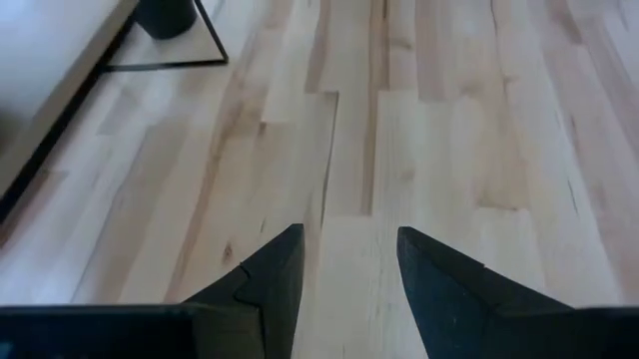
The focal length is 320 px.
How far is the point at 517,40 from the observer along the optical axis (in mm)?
370

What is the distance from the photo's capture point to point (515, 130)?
309mm

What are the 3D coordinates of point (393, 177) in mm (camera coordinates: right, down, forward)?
(67, -5, 305)

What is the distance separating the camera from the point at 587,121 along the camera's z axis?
0.987ft

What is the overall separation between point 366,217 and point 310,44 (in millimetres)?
261

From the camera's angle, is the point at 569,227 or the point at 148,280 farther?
the point at 148,280

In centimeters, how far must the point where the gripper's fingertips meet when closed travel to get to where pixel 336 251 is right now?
17.2

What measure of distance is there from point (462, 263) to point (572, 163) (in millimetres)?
281

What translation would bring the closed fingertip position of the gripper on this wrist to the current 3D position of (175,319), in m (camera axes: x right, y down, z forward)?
(-0.026, -0.004, -0.075)

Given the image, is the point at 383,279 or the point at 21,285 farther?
the point at 21,285

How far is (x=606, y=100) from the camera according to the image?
30.9cm

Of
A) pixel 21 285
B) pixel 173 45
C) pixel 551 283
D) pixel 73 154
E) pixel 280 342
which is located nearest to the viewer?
pixel 280 342

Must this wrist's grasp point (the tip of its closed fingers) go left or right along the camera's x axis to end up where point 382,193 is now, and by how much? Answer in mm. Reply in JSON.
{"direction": "right", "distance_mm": 46}

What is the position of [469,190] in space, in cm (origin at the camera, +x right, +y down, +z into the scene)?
(13.1, 0.7, 28.5)

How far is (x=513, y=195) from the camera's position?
10.87 inches

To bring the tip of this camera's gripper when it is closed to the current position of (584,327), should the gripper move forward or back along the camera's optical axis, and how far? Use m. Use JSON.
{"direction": "back", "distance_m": 0.070}

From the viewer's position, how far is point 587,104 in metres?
0.31

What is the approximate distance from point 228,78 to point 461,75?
28.5 centimetres

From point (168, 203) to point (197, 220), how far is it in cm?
4.3

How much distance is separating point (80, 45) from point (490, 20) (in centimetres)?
42.8

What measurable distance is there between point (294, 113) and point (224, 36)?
20.1 cm

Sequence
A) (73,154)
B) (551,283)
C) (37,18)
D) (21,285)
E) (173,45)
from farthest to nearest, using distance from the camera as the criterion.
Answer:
(173,45) > (73,154) > (21,285) > (37,18) > (551,283)

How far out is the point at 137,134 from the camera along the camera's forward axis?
393 millimetres

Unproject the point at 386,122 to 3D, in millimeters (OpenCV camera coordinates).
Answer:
(68, -64, 340)

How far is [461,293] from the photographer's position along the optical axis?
0.218 feet

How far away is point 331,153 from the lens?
0.33m
